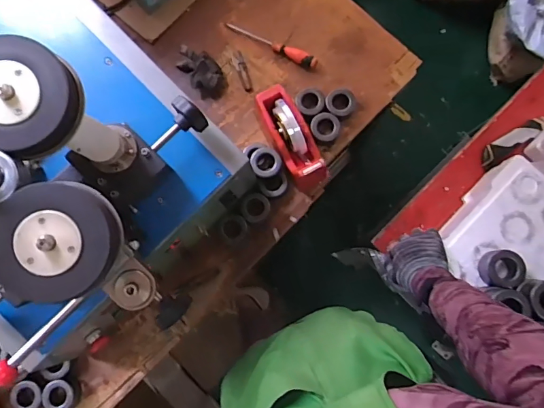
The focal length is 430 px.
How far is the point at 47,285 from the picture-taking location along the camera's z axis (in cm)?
47.2

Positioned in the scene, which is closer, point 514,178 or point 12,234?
point 12,234

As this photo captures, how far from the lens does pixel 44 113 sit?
1.598 ft

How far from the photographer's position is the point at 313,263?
142.9cm

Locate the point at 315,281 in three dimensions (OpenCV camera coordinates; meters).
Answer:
(0.146, 0.257, 1.429)

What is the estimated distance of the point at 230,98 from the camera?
933mm

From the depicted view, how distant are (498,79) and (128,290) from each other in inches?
58.99

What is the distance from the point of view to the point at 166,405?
1102mm

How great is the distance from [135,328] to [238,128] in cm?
46.5

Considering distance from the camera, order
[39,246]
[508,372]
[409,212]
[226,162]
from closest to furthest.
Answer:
[508,372], [39,246], [226,162], [409,212]

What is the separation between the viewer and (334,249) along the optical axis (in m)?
1.416

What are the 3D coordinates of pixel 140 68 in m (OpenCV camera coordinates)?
(-0.221, -0.228, 0.718)

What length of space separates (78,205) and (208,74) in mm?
501

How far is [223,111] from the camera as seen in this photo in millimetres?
931

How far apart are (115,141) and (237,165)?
21.5 cm

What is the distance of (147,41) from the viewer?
956mm

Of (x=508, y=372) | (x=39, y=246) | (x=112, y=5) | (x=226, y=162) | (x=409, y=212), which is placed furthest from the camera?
(x=112, y=5)

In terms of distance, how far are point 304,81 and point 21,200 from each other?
63.8cm

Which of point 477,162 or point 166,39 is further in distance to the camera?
point 166,39

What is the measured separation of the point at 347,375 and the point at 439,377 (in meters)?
0.124

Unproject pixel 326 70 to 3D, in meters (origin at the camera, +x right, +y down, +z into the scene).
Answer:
(0.118, -0.289, 0.928)

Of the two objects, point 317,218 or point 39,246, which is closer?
point 39,246

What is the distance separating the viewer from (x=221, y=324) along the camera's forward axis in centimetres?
134.4
